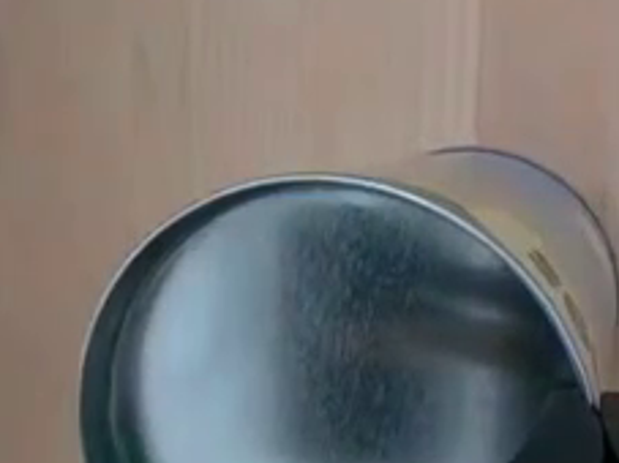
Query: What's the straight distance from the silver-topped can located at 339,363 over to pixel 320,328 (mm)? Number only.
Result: 5
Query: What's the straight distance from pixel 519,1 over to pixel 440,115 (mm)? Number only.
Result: 34
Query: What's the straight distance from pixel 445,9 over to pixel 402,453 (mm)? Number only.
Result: 139
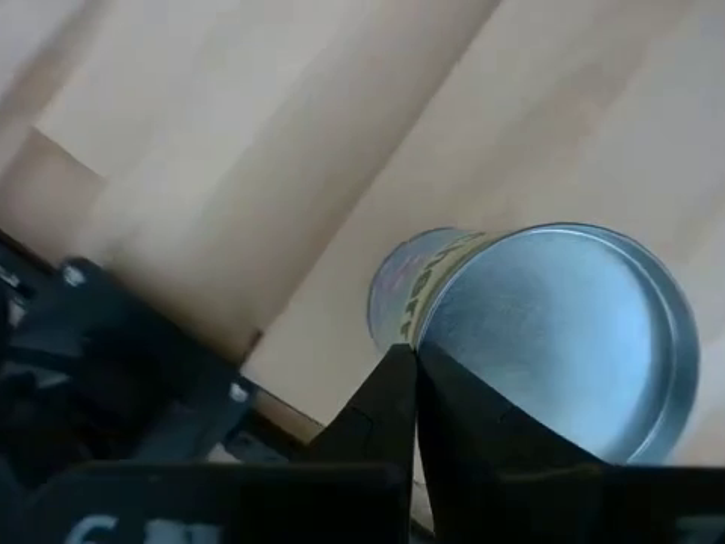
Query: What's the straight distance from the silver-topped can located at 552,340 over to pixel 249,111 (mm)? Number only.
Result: 199
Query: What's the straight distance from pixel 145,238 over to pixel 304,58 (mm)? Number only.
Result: 129
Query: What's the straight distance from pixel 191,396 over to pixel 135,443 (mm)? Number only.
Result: 37
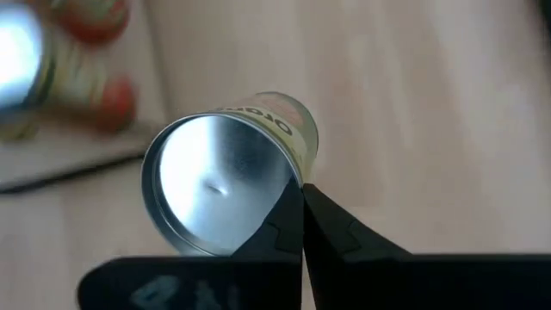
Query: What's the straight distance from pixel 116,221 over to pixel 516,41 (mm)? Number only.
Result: 448
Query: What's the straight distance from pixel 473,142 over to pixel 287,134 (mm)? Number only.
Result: 246
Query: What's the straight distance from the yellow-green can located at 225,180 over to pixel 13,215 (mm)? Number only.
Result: 314
